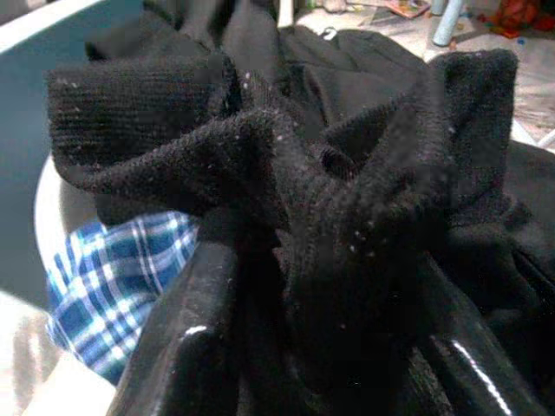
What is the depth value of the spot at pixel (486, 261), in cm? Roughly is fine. 10 centimetres.
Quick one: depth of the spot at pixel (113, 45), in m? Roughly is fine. 0.22 metres.
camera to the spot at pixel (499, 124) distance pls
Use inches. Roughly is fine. 3 inches.
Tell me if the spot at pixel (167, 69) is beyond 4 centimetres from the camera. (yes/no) Yes.
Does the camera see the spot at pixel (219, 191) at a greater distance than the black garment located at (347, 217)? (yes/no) Yes.
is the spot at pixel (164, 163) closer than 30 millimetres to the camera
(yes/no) No.
